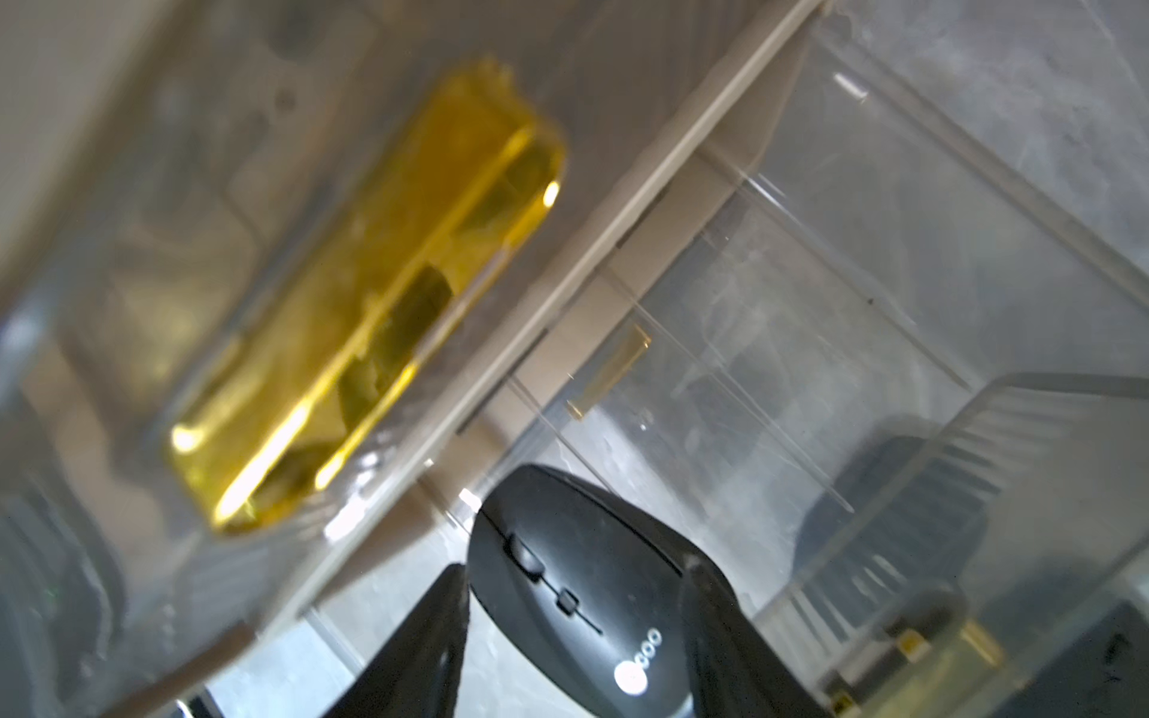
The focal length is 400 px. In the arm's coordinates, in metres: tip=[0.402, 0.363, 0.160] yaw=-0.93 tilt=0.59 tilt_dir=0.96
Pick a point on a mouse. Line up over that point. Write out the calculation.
Mouse: at (576, 564)
Where the gripper would land: (596, 537)
Error right in the image ≈ -0.006 m
Error up in the image ≈ -0.008 m
Image right, in the arm's axes = (cos(yaw), sin(yaw)) = (cos(-0.93), sin(-0.93)) = (0.598, -0.802)
Image up, in the arm's axes = (-sin(yaw), cos(yaw)) = (0.802, 0.598)
Move = error right × image right + error up × image up = -0.006 × (0.598, -0.802) + (-0.008) × (0.802, 0.598) = (-0.010, 0.000) m
Target = tip + move = (0.402, 0.363) + (-0.010, 0.000) = (0.392, 0.363) m
Distance to move = √((-0.010)² + 0.000²) = 0.010 m
Lined up already (within 0.02 m)? 0.010 < 0.02, so yes
